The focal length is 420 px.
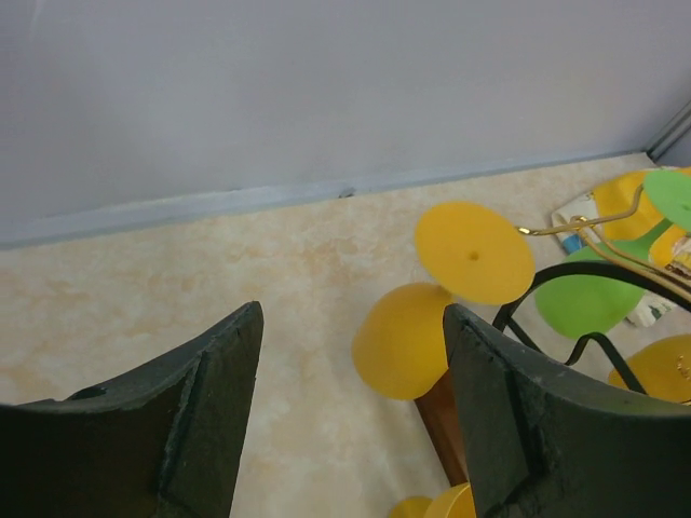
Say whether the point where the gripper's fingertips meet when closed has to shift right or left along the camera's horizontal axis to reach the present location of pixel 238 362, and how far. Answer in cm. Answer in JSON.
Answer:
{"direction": "left", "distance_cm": 3.3}

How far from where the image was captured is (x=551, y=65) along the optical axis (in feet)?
1.837

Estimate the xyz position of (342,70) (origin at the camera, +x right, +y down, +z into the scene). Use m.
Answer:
(-0.009, -0.210, 0.467)

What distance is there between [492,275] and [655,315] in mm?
451

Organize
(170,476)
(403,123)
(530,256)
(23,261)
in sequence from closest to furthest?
(170,476) → (530,256) → (23,261) → (403,123)

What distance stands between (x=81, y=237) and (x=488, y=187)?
570mm

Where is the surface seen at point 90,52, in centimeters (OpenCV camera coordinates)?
(-22.8, -18.1, 36.5)

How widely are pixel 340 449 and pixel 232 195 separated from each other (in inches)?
13.51

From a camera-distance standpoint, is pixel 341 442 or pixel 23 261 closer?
pixel 341 442

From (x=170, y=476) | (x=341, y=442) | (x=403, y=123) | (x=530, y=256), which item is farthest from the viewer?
(x=403, y=123)

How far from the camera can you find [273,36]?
1.337 feet

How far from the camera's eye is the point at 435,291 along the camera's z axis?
30.1 cm

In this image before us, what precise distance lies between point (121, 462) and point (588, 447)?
0.067 metres

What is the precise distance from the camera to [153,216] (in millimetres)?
531

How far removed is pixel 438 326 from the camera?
30.0cm

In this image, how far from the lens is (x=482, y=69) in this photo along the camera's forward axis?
52.9cm

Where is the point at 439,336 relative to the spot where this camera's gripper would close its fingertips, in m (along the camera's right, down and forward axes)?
(0.063, 0.036, 0.154)

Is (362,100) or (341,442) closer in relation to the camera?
(341,442)

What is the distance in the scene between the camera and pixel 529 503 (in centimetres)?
7.9

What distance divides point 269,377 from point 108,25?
1.170ft

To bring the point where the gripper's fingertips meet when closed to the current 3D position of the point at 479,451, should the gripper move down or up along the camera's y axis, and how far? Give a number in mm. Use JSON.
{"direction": "down", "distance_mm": 30}

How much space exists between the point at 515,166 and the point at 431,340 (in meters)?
0.506

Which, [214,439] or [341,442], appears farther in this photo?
[341,442]

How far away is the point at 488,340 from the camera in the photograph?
10.6 centimetres

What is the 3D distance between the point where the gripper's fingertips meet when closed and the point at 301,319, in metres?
0.348

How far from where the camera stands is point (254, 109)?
1.548 ft

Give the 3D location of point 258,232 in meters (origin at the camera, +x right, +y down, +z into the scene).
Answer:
(-0.119, -0.035, 0.543)
